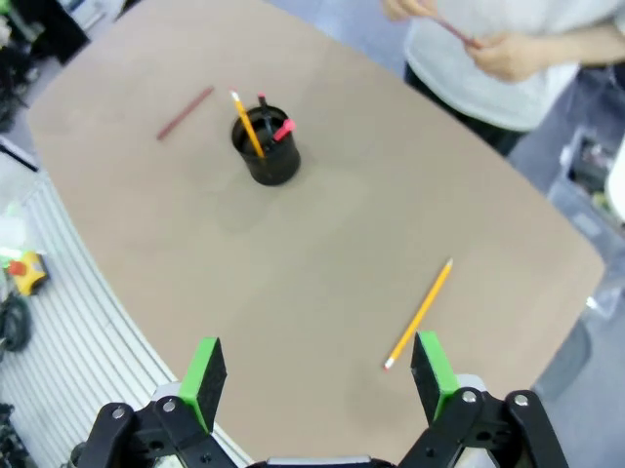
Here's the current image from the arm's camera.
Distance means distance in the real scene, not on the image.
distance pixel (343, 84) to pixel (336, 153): 14 centimetres.
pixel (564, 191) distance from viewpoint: 122 centimetres.
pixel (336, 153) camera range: 54 centimetres.
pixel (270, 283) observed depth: 50 centimetres.
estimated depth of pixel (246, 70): 60 centimetres.
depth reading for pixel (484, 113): 63 centimetres.
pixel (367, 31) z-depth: 176 centimetres.
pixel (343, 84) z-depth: 57 centimetres.
